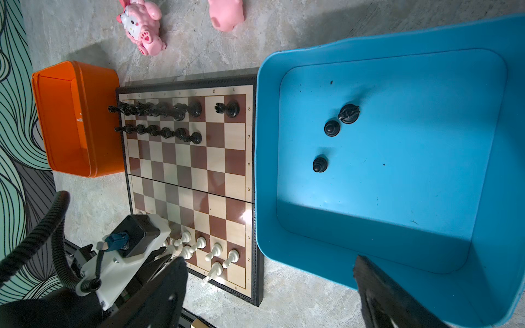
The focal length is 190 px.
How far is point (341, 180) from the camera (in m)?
0.198
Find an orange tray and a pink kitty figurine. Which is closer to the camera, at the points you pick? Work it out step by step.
Orange tray: pixel (88, 129), depth: about 30.5 cm
Pink kitty figurine: pixel (227, 15), depth: about 20.5 cm
Compare the depths: 20.5 < 30.5
Closer: pink kitty figurine
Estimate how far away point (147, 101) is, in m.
0.291
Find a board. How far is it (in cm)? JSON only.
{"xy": [190, 182], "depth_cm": 27.7}
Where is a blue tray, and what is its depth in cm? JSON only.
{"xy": [414, 199], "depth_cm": 17.3}
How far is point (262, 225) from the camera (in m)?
0.197
